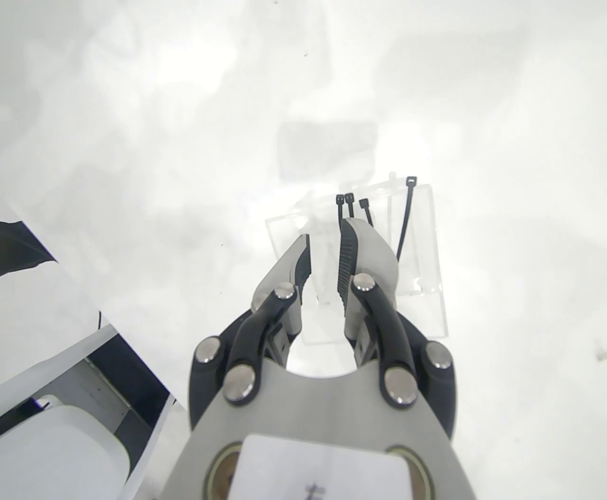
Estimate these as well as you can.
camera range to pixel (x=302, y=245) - 11.6cm
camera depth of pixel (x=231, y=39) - 13.7cm
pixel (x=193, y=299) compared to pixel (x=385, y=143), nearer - Pixel (x=385, y=143)
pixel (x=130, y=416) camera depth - 52.3cm
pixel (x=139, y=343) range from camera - 24.3cm
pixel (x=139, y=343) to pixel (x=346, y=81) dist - 33.5cm
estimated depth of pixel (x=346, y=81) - 13.2cm
